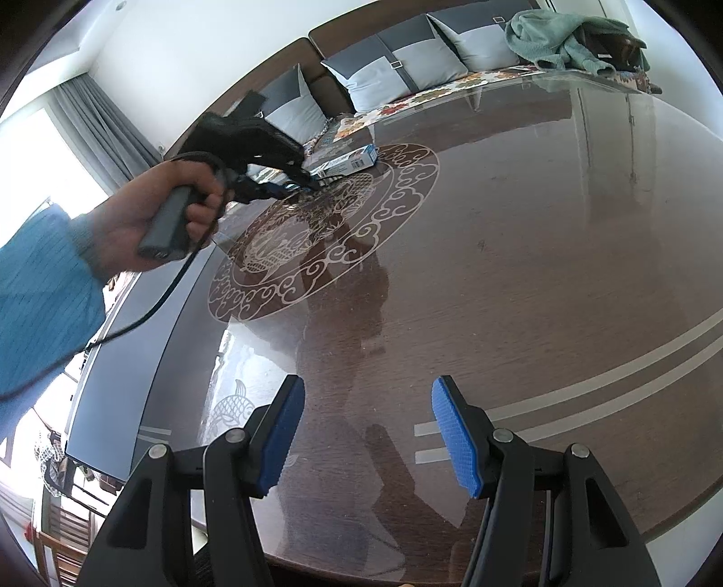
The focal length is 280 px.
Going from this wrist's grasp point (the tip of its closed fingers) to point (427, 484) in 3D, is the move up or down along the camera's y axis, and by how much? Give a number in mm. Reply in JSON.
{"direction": "down", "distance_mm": 40}

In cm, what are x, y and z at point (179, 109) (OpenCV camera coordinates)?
(-123.5, -132.8, 115.6)

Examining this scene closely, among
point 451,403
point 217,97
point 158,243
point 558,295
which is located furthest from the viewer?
point 217,97

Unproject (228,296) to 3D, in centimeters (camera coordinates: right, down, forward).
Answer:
(-17.2, -1.6, 31.9)

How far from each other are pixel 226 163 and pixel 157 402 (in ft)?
0.982

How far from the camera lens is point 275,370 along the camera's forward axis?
0.194 metres

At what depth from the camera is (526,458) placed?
6.1 centimetres

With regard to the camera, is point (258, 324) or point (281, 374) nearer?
point (281, 374)

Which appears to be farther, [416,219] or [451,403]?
[416,219]

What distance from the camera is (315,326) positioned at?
0.202 m

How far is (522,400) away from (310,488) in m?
0.115

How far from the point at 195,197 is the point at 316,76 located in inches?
55.93

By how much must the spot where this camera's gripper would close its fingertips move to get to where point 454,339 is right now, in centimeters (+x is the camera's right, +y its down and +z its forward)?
(4.5, -2.1, 1.1)

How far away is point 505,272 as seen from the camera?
0.147m

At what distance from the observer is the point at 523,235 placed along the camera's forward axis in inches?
6.13

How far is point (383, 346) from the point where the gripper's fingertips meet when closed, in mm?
36

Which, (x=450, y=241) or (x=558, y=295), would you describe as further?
(x=450, y=241)

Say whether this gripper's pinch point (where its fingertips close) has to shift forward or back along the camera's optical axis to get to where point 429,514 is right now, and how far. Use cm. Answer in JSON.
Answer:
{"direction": "back", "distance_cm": 3.6}

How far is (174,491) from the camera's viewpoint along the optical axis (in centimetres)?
5.1

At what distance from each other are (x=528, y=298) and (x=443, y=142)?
26.6cm

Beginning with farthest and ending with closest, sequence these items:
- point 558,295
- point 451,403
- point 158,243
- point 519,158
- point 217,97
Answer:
point 217,97, point 519,158, point 158,243, point 558,295, point 451,403

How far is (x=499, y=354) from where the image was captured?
12.3cm

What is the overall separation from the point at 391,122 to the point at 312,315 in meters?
0.479

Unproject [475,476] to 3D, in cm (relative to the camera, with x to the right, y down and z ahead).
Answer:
(3.0, 4.6, 6.3)

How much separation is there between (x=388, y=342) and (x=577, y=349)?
104 millimetres

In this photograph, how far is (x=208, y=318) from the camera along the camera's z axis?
1.039ft

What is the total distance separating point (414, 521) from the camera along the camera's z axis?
9.4cm
